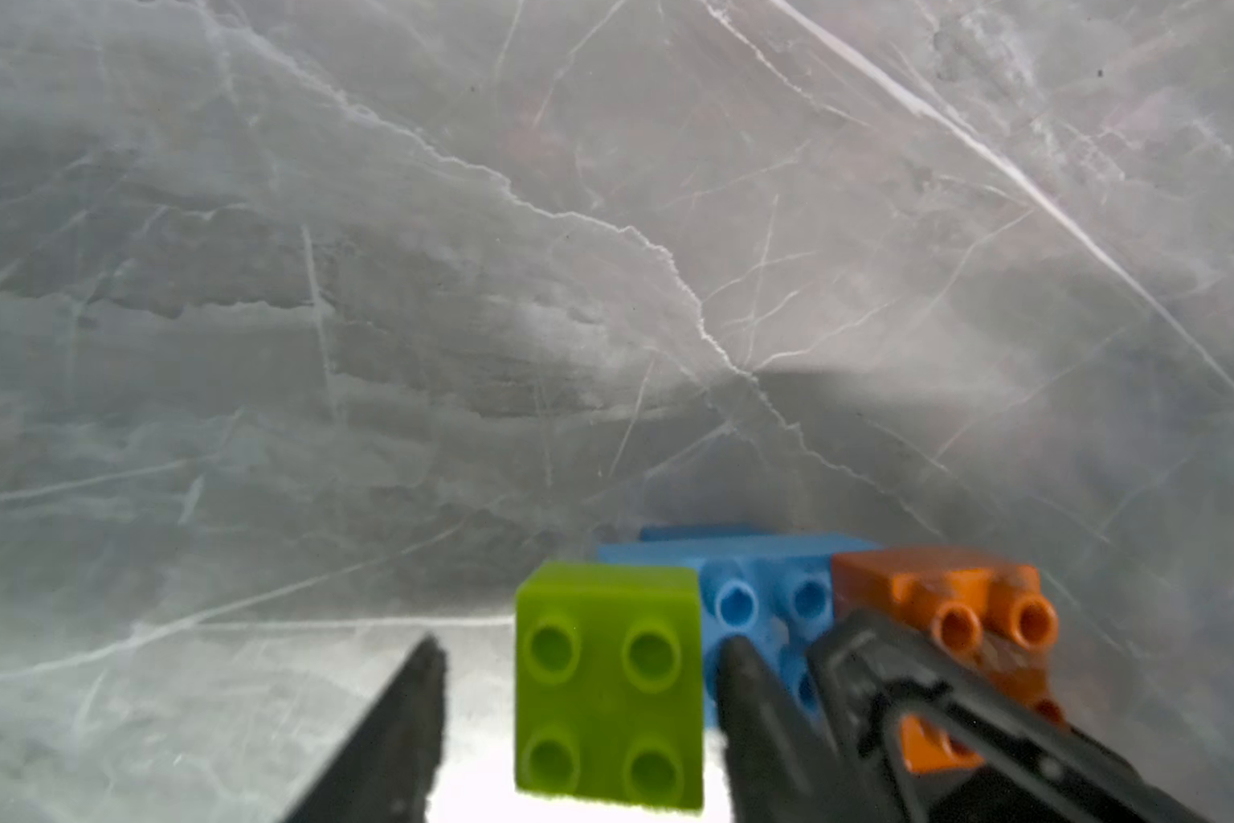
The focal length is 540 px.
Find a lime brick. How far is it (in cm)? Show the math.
Position in the image: (610, 644)
Edges: (516, 685), (701, 685)
Apparent size = 701 - 516 = 185 px
Actual size ≈ 2.7 cm
Depth = focal length · actual size / apparent size = 540 · 2.7 / 185 = 7.9 cm
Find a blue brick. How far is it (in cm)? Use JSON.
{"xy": [765, 577], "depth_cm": 10.6}
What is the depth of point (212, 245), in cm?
14.1
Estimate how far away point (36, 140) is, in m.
0.137
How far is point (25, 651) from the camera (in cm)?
12.4
